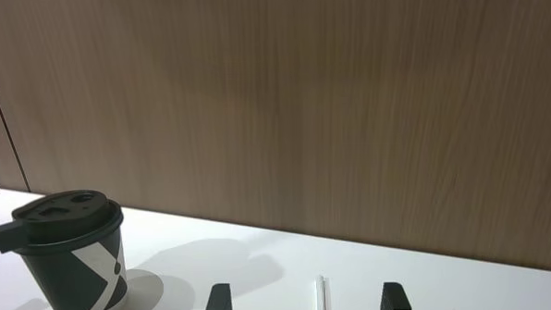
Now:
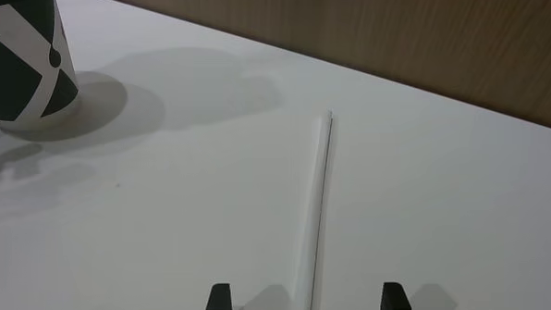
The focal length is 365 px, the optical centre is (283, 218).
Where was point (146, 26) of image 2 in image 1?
[169, 227]
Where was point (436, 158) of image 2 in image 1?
[410, 300]
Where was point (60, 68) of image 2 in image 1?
[120, 274]
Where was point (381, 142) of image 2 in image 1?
[365, 293]
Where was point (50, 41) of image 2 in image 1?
[116, 257]
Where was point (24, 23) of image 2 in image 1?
[104, 250]
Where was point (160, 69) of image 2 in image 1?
[185, 260]
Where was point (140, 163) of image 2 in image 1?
out of view
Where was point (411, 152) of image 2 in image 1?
hidden
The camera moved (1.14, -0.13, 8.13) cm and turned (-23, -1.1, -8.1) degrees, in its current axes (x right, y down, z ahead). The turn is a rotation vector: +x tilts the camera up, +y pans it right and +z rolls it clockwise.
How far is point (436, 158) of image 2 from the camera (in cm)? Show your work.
In image 1: (410, 300)
Lens distortion: small
With the camera's turn undone = (410, 300) rotated by (23, 1.1, 8.1) degrees = (413, 169)
Parallax in x = 413 - 436 = -23 px
Pixels from centre = 413 - 283 = 130 px
Depth = (focal length · move right - pixels from centre · move ahead) / parallax = (365 · 1.14 - 130 · 8.13) / (-23) = (416.1 - 1056.9) / (-23) = -640.8 / (-23) = 27.9 cm
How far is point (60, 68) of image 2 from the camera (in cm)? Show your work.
In image 1: (120, 274)
Lens distortion: small
With the camera's turn undone = (120, 274) rotated by (23, 1.1, 8.1) degrees = (127, 102)
Parallax in x = 127 - 60 = 67 px
Pixels from centre = 127 - 283 = -156 px
Depth = (focal length · move right - pixels from centre · move ahead) / parallax = (365 · 1.14 - (-156) · 8.13) / 67 = (416.1 - (-1268.28)) / 67 = 1684.38 / 67 = 25.1 cm
